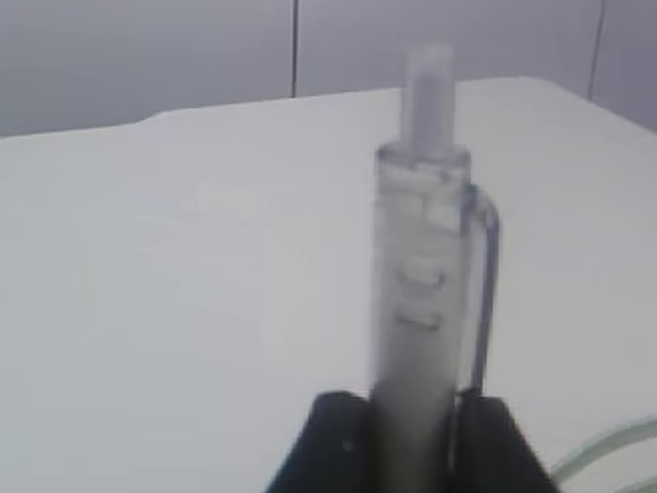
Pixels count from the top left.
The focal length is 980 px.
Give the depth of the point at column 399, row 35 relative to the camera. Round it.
~41 in
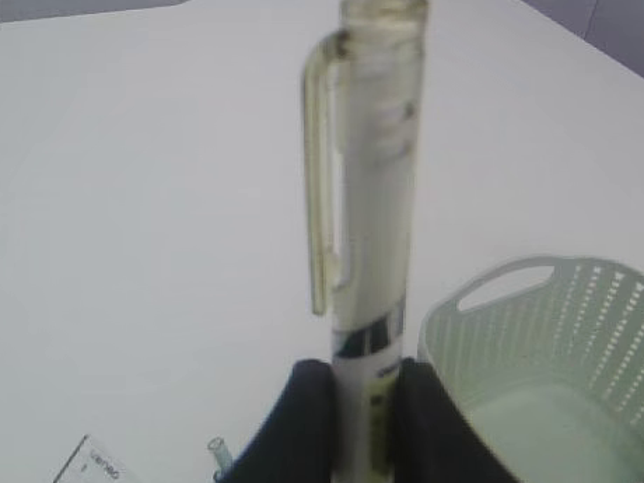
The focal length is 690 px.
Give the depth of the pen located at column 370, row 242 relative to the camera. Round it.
~4 in
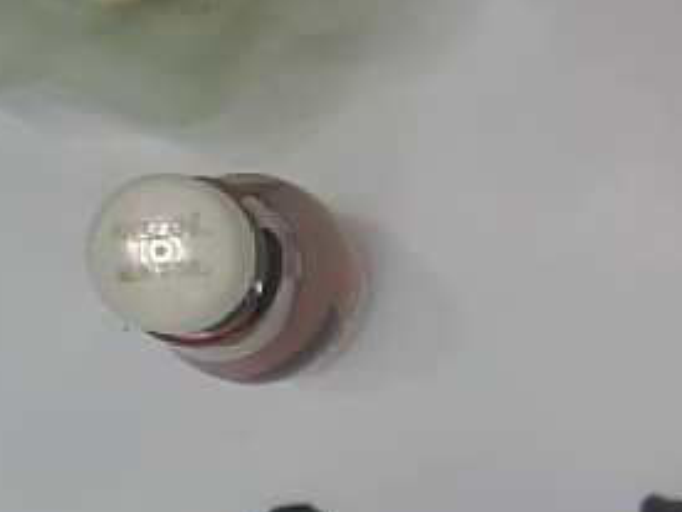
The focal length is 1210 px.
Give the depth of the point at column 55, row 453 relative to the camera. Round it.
~16 in
